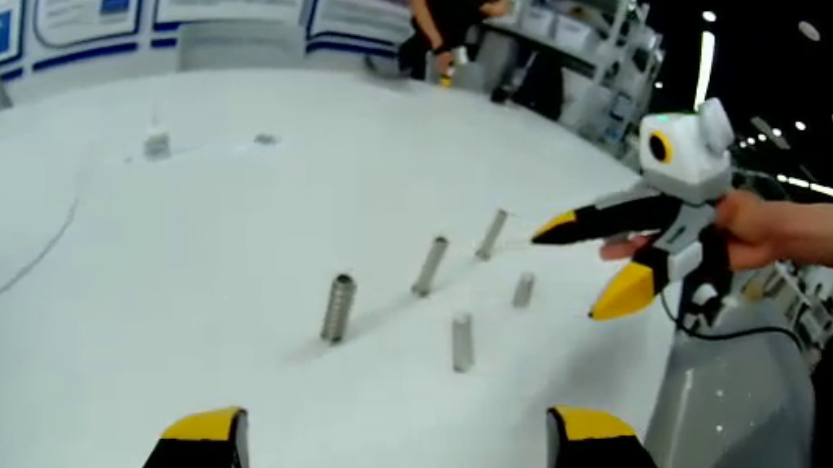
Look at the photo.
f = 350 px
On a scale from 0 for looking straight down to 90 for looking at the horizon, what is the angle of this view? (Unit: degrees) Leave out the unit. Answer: 58
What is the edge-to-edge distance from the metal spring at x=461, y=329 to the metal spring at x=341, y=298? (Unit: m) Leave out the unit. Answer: 0.085
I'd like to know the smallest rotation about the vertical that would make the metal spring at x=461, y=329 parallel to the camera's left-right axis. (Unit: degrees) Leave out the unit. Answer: 88
